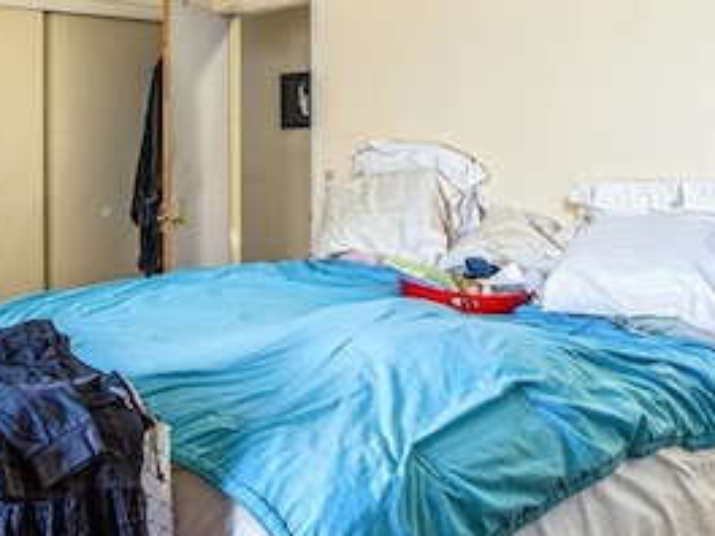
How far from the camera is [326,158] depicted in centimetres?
412

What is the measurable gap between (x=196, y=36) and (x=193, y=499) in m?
3.18

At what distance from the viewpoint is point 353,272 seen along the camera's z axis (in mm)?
3269

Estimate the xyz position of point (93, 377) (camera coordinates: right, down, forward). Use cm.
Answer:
(-48, 19, 150)

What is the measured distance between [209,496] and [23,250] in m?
2.98

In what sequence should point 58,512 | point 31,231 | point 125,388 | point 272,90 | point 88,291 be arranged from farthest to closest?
1. point 272,90
2. point 31,231
3. point 88,291
4. point 125,388
5. point 58,512

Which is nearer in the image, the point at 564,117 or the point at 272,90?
the point at 564,117

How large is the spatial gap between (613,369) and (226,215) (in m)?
2.91

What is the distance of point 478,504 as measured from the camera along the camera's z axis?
4.94 feet

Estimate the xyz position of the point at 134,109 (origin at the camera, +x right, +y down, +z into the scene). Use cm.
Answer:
(-125, -89, 451)

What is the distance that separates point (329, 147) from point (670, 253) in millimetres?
1949

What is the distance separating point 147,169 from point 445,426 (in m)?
3.28

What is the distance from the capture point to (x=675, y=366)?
2.15 metres

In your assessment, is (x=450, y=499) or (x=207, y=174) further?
(x=207, y=174)

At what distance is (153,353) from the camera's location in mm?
2157

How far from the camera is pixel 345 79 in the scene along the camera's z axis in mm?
3982

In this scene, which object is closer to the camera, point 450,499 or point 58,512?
point 58,512

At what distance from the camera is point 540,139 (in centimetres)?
331

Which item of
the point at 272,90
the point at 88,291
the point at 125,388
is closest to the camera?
the point at 125,388

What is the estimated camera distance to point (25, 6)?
3.89 m

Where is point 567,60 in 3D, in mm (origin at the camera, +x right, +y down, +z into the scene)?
(777, -791, 3199)

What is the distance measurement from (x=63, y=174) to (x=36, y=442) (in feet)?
10.7

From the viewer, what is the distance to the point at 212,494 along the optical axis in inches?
60.6
